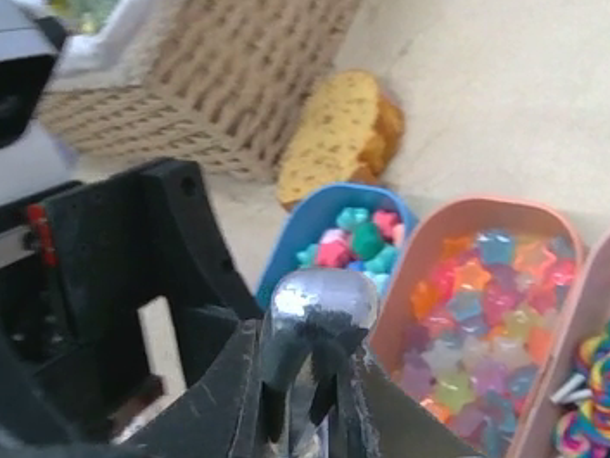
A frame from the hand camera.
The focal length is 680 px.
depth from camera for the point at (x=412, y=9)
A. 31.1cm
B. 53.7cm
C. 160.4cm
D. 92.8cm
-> B.
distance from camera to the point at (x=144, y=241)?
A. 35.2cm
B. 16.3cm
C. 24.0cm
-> C.
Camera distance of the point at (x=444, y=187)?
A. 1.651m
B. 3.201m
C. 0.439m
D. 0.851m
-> C.
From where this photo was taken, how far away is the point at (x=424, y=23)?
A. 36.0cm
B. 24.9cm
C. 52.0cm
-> C.
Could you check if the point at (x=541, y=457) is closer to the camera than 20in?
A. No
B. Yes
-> B.
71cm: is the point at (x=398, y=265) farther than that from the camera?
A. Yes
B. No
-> B.
